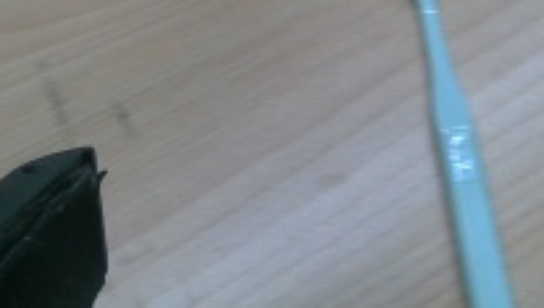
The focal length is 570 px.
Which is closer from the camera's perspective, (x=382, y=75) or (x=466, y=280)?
(x=466, y=280)

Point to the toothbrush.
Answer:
(463, 204)

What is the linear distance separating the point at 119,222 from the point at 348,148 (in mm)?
82

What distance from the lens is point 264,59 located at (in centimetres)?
21.1

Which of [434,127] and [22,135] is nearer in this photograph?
[434,127]

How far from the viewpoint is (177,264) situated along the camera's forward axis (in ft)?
0.628

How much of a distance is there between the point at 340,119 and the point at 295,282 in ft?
0.190

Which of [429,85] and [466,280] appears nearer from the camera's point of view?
[466,280]

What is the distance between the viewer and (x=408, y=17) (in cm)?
20.9

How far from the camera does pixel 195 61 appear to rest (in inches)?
8.47

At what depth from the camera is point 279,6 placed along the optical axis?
0.218 m

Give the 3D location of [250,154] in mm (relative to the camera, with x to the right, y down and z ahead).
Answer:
(-7, 0, 200)

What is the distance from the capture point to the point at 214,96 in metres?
0.209

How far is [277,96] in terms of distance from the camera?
206 millimetres

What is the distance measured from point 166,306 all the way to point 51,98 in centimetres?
9.1

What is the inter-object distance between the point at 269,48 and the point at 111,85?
6.1 cm

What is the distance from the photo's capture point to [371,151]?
0.194 m

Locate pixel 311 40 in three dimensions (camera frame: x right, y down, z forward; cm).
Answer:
(1.5, -4.2, 21.1)
